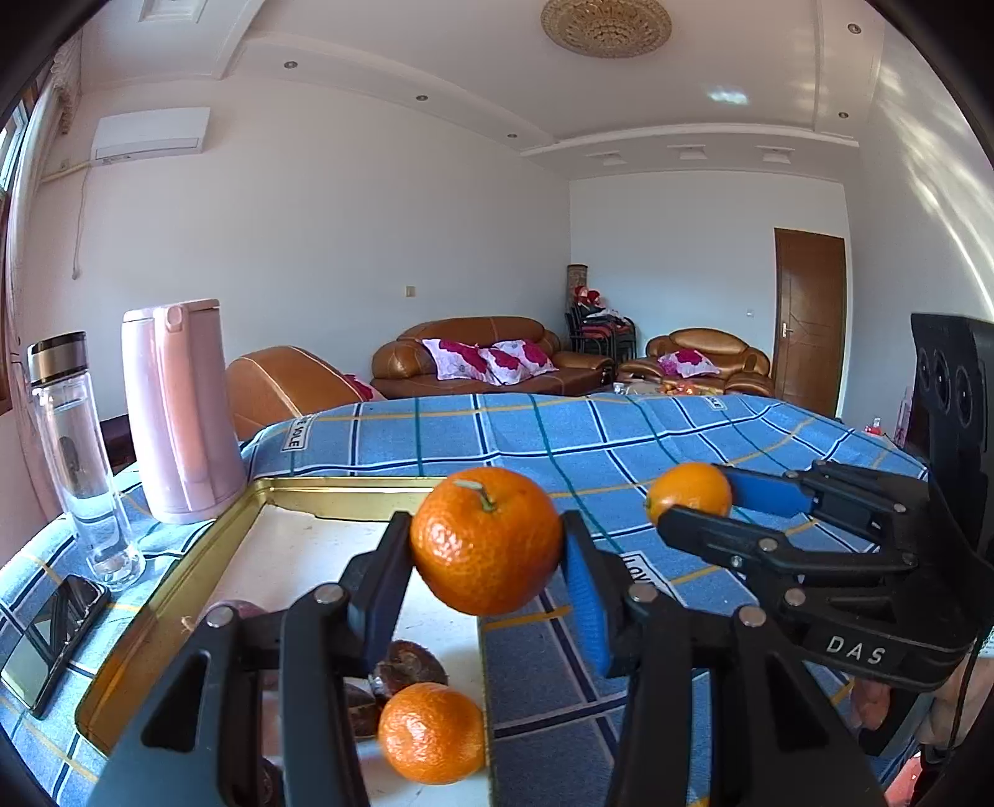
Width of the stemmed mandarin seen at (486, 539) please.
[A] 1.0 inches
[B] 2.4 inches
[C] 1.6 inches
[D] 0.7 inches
[C]
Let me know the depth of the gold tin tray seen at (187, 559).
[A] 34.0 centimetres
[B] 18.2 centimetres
[B]
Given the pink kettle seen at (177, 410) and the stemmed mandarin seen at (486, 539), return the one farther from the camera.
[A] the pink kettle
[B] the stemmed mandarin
[A]
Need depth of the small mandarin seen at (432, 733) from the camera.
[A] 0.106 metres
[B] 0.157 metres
[A]
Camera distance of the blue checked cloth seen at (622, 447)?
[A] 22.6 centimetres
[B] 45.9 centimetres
[B]
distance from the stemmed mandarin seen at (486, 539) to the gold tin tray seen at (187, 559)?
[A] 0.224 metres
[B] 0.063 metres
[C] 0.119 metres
[A]
